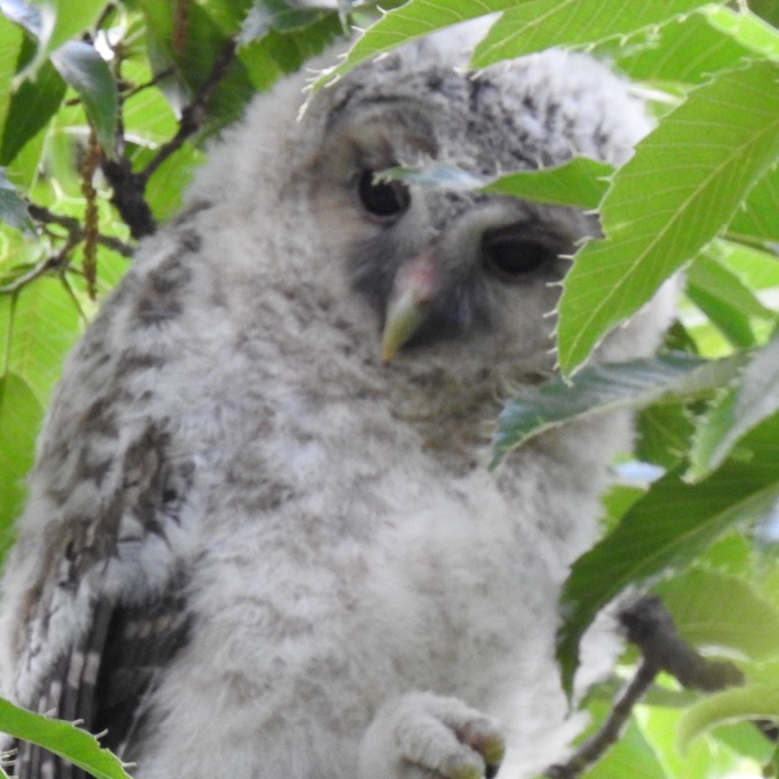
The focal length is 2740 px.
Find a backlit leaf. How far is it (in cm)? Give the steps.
Position in the image: (673, 199)
Edges: (558, 363), (775, 65)
Apparent size = √((775 - 558)² + (363 - 65)²) = 369 px
Physical size ≈ 9.4 cm
Depth = focal length · physical size / apparent size = 2740 · 9.4 / 369 = 69.8 cm
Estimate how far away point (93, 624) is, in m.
0.848
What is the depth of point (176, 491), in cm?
86.1
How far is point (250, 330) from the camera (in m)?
0.900
